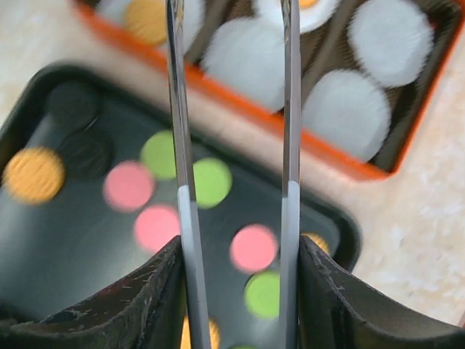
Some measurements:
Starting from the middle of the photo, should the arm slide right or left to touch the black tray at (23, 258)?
left

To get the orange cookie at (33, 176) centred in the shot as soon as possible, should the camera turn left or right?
left

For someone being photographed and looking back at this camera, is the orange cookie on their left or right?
right

